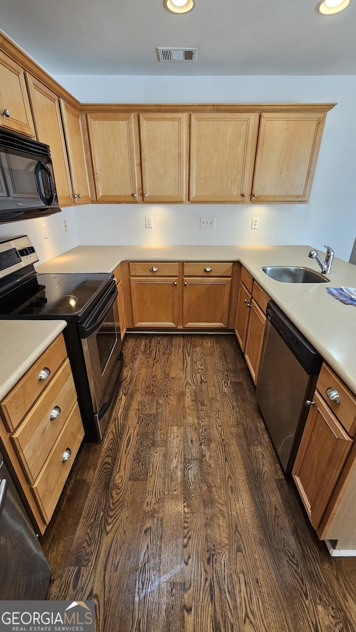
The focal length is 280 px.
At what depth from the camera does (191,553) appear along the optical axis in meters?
1.23

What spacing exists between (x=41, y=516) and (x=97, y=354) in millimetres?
778

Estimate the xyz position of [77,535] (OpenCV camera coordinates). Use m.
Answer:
(-0.47, 1.03, 1.29)

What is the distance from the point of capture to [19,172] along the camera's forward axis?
135 centimetres

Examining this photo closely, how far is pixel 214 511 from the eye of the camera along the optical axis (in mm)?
1391

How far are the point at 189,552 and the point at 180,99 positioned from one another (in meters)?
3.30

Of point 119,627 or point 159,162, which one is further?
point 159,162

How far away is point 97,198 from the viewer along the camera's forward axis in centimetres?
259

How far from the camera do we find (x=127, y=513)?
1.38 metres

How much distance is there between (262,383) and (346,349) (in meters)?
0.82

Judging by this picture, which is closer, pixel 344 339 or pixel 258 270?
pixel 344 339

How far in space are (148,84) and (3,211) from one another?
2.11m

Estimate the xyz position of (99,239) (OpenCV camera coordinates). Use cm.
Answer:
(-85, -83, 300)

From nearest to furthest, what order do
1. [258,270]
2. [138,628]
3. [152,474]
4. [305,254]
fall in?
[138,628] → [152,474] → [258,270] → [305,254]

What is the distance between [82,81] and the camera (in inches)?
97.8

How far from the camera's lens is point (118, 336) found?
2.23 meters

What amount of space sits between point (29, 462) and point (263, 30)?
2700 mm

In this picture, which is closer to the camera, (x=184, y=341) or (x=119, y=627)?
(x=119, y=627)

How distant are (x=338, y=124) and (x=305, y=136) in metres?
0.52

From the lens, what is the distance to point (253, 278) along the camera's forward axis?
2141 mm

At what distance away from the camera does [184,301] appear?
2.75 m

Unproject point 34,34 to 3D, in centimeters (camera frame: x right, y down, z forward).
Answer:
(-93, -183, 179)

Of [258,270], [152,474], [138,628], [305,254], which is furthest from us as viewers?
[305,254]
